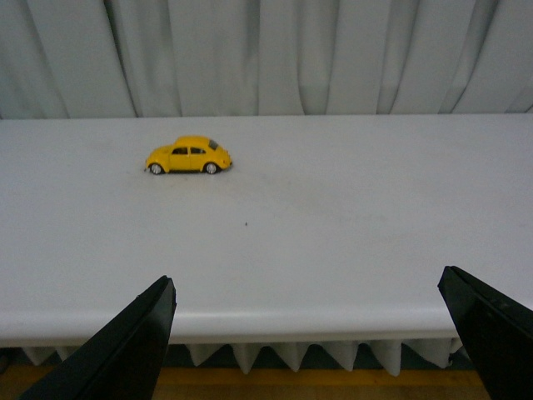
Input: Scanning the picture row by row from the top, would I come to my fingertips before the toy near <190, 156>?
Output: no
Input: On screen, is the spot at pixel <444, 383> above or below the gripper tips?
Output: below
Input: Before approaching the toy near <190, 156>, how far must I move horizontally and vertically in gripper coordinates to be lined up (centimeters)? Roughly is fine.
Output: left by 12 cm, then down by 11 cm
